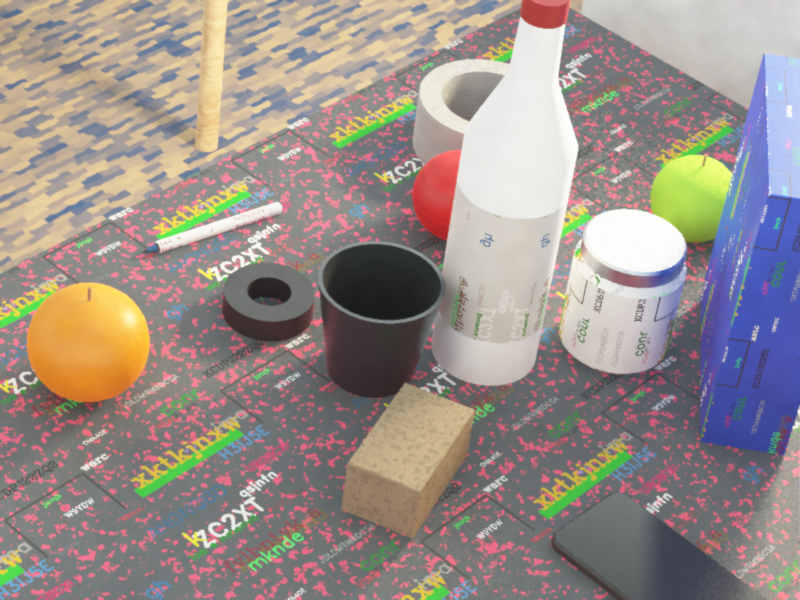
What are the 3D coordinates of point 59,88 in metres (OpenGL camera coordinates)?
(-0.441, 0.274, -2.796)

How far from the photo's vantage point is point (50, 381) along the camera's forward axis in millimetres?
1434

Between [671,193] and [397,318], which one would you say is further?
[671,193]

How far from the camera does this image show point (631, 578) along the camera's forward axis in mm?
1385

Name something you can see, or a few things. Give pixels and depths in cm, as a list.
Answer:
- bottle [508,212]: 142.6 cm

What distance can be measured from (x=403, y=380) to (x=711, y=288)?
9.65 inches

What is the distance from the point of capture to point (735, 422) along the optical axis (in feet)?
4.882

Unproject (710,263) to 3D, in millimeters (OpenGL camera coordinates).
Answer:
(231, 27, -1603)

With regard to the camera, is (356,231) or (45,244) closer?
(356,231)

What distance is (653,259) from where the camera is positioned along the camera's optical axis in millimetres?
1500

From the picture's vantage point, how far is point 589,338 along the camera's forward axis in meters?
1.531

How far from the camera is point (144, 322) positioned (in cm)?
145.4

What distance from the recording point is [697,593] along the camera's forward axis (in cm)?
138.2

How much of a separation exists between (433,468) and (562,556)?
103mm

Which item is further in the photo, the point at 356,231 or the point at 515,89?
the point at 356,231

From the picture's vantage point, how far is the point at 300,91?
9.354ft

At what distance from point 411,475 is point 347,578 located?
0.077 metres

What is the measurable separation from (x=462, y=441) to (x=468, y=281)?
0.113 m
